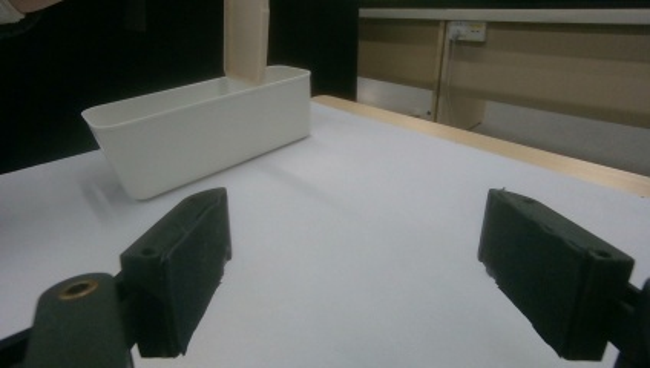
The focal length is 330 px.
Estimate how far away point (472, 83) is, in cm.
164.3
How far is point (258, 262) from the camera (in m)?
0.28
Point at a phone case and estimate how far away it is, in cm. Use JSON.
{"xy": [247, 39], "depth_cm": 41.7}
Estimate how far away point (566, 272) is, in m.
0.07
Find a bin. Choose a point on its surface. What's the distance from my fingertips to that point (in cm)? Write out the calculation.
Where the fingertips would meet: pixel (350, 203), depth ~ 11.2 cm
Bin: pixel (200, 134), depth ~ 38.8 cm
Forward = object depth - fingertip depth = 38.8 - 11.2 = 27.6 cm
Right of the fingertips ~ -15.4 cm
Down from the fingertips ~ -6.5 cm
Straight-line distance = sqrt(forward**2 + right**2 + down**2) = sqrt(27.6**2 + (-15.4)**2 + (-6.5)**2) = 32.3 cm
